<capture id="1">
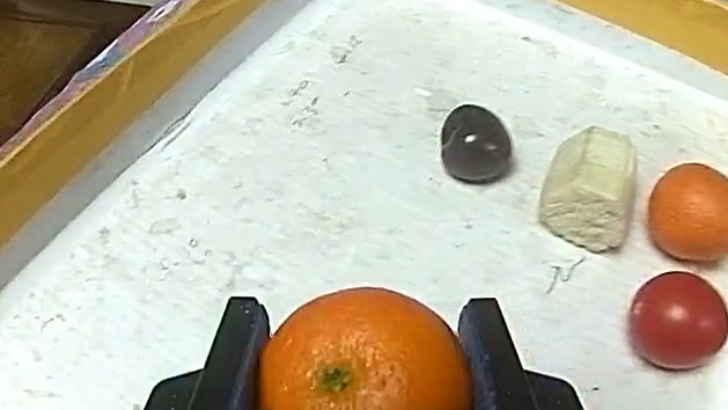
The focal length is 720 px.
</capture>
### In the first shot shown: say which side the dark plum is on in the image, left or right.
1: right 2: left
1

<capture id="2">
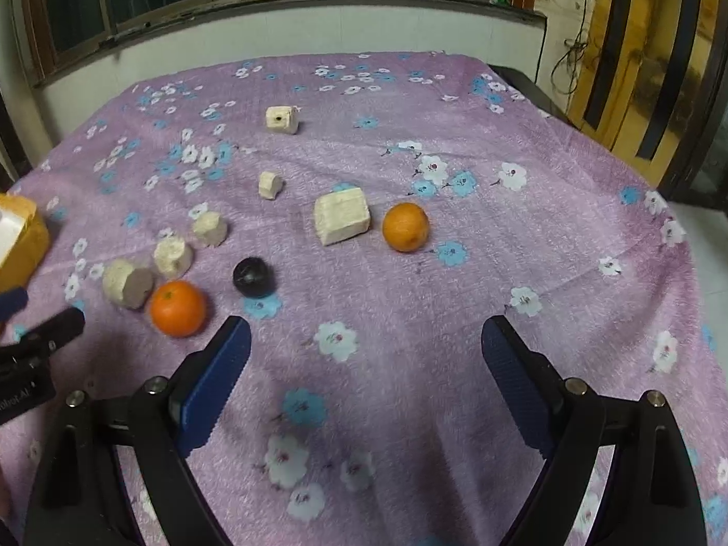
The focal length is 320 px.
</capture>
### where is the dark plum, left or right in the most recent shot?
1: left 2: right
1

